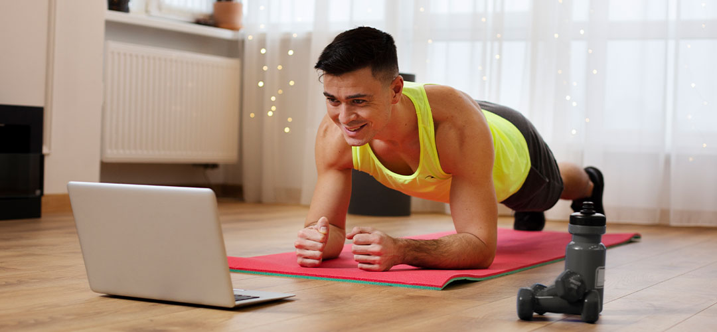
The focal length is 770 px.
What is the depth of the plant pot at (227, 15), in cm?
431.2
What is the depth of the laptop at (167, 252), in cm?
131.2
